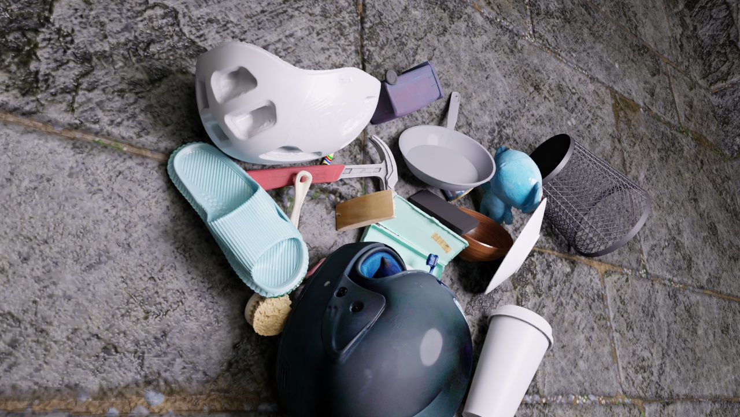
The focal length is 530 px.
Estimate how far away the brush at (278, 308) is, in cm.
80.9
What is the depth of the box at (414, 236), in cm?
97.5
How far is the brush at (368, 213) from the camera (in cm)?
91.7
